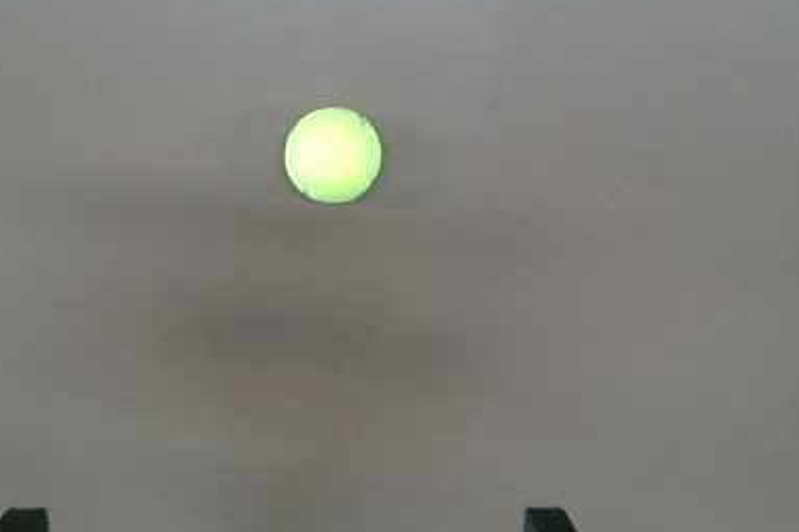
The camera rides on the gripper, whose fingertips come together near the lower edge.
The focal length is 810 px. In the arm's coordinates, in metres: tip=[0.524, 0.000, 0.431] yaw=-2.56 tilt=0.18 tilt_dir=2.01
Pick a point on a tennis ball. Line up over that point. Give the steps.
Tennis ball: at (336, 156)
Where the gripper would land: (337, 164)
Gap right in the picture ≈ 0.000 m
Gap up in the picture ≈ 0.006 m
Picture right, in the arm's axes = (cos(yaw), sin(yaw)) = (cos(-2.56), sin(-2.56)) = (-0.836, -0.549)
Picture up, in the arm's axes = (-sin(yaw), cos(yaw)) = (0.549, -0.836)
Move = gap right · picture right + gap up · picture up = 0.000 · (-0.836, -0.549) + 0.006 · (0.549, -0.836) = (0.003, -0.005) m
Target = tip + move = (0.524, 0.000) + (0.003, -0.005) = (0.527, -0.005) m
Length of the move = √(0.003² + (-0.005)²) = 0.006 m
Already lined up (within 0.02 m)? 0.006 < 0.02, so yes
